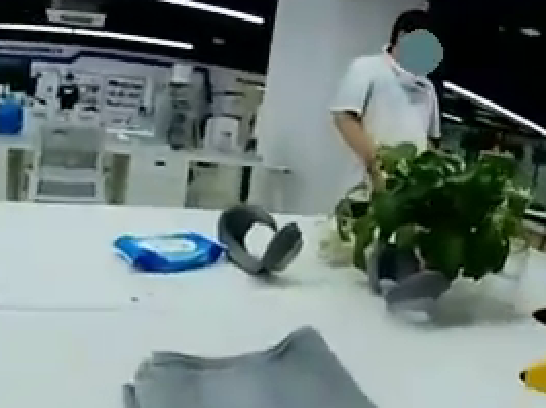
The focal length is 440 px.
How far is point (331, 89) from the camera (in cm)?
321.5
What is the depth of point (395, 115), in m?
1.70
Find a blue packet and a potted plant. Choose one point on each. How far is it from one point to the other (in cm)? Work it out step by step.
Blue packet: pixel (183, 251), depth ≈ 74.9 cm
Potted plant: pixel (444, 210), depth ≈ 69.2 cm
Offset in the image plane ≈ 45.3 cm
Depth offset = 74.9 − 69.2 = 5.7 cm
Distance = √(offset in the image plane² + depth offset²) = √(45.3² + 5.7²) = 45.7 cm
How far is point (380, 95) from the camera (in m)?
1.70
